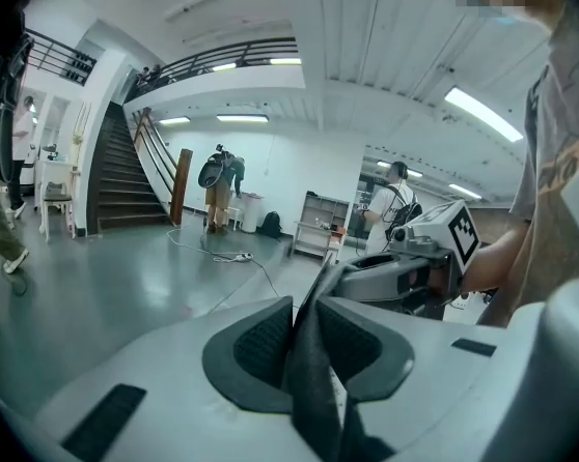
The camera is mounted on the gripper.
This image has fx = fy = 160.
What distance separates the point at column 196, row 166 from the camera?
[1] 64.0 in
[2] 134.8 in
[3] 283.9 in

[2] 134.8 in

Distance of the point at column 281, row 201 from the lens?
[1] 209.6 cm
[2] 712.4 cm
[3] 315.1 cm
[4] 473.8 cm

[3] 315.1 cm

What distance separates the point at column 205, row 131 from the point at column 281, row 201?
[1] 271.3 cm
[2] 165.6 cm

[1] 271.3 cm

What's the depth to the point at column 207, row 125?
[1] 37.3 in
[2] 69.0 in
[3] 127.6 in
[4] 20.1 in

[3] 127.6 in

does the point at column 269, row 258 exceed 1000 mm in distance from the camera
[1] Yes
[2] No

[1] Yes

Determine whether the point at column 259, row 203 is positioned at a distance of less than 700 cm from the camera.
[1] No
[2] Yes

[2] Yes

